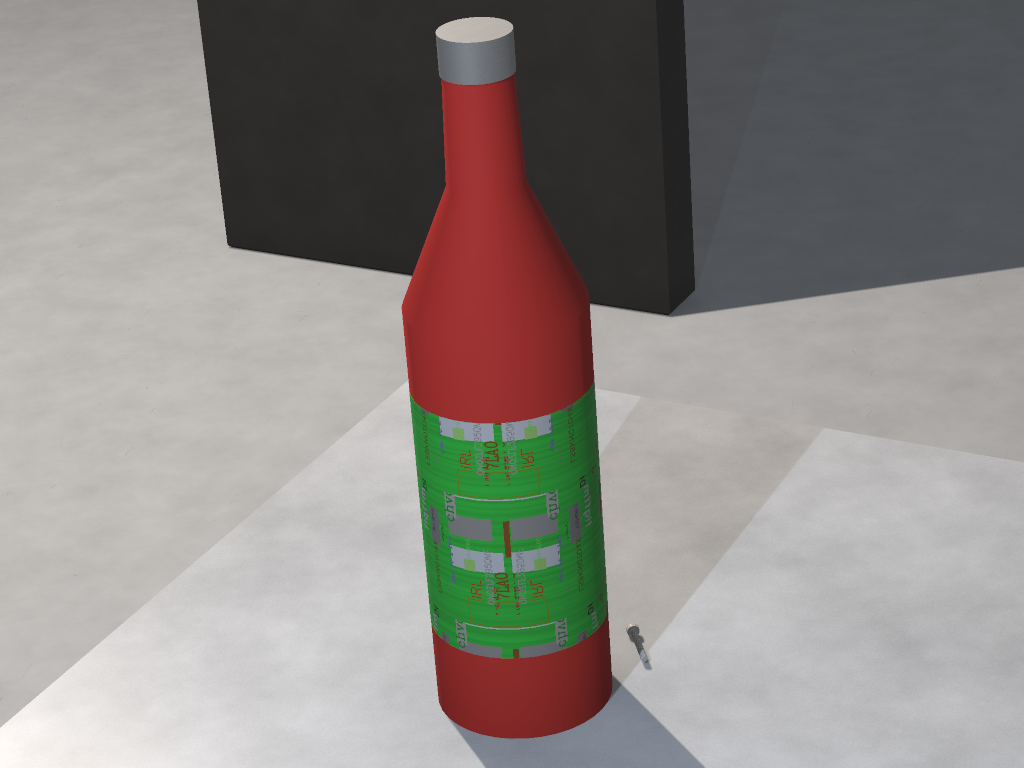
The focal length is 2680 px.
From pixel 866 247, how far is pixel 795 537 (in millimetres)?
1807

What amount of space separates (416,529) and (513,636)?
0.198m

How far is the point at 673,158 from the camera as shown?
285.0 cm

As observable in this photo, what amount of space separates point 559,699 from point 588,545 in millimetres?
69

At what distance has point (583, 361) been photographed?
1.075 meters

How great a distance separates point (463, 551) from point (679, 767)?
12.6 cm

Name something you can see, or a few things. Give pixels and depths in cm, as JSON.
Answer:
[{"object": "bottle", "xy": [504, 423], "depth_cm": 106.3}]

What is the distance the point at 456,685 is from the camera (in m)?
1.133

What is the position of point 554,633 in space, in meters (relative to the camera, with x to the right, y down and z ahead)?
(0.018, 0.103, 1.111)

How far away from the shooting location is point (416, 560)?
1270 millimetres

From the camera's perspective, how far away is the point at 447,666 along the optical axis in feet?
3.719

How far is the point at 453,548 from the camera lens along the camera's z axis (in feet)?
3.604

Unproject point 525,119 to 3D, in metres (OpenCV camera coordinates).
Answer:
(0.015, -0.285, 2.886)

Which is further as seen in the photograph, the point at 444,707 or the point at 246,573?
the point at 246,573

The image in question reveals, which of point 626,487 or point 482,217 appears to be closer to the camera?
point 482,217

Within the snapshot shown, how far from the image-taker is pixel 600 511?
1.116 m

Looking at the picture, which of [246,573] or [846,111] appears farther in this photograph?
[846,111]

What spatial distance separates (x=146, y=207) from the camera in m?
3.292
